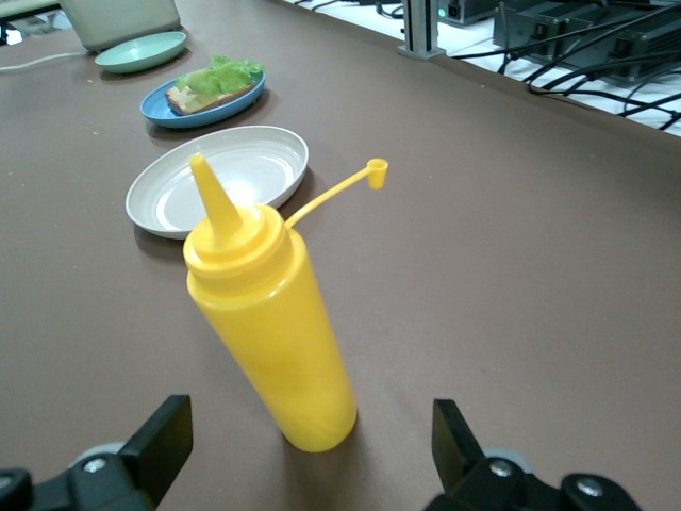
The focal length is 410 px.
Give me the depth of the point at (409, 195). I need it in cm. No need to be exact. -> 40
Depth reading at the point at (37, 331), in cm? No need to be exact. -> 35
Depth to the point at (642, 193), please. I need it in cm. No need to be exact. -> 35
